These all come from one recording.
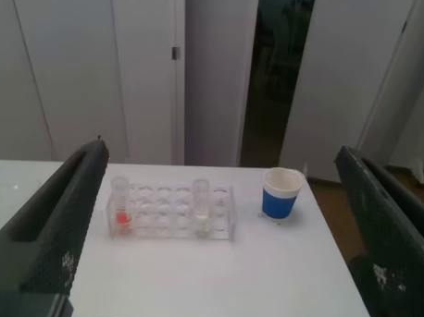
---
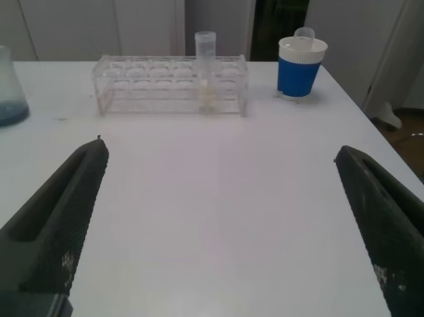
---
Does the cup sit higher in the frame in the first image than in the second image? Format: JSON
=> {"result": "no"}
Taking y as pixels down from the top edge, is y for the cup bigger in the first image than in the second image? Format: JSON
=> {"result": "yes"}
